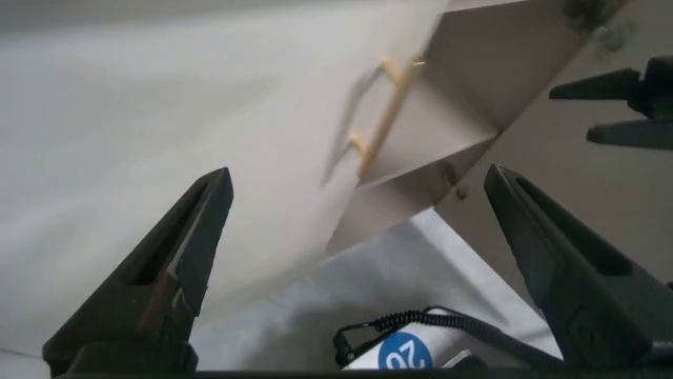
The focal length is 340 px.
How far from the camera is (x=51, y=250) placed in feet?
0.771

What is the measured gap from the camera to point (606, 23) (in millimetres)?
474

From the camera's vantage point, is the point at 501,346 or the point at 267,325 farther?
the point at 267,325

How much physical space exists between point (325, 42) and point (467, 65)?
59.8 centimetres

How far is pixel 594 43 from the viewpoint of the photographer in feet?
1.618

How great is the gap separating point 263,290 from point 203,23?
25.01 inches

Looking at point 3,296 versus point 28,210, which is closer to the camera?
point 28,210

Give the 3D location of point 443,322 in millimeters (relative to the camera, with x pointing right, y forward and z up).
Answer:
(179, 571, -217)

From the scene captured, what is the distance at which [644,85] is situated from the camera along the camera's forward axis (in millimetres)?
306

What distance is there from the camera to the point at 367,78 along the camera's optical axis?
0.261 metres

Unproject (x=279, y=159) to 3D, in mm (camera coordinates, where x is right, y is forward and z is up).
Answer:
(-49, 293, 29)

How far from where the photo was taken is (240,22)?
165mm

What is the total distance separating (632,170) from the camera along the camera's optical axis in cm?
52.0

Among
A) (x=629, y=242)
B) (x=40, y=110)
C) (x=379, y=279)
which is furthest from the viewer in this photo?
(x=379, y=279)

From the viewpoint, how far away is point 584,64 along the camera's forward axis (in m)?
0.514

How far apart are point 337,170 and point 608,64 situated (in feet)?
1.441

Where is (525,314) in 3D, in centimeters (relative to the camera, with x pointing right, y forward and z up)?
(55.4, 99.7, -35.5)

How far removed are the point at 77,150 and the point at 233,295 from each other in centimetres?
48.7

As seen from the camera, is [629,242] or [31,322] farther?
[629,242]

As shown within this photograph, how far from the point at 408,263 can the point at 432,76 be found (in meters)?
0.495

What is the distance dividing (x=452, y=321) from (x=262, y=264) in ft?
1.086

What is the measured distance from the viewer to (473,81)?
0.707 m

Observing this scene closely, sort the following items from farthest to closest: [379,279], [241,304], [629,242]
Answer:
[379,279] → [241,304] → [629,242]
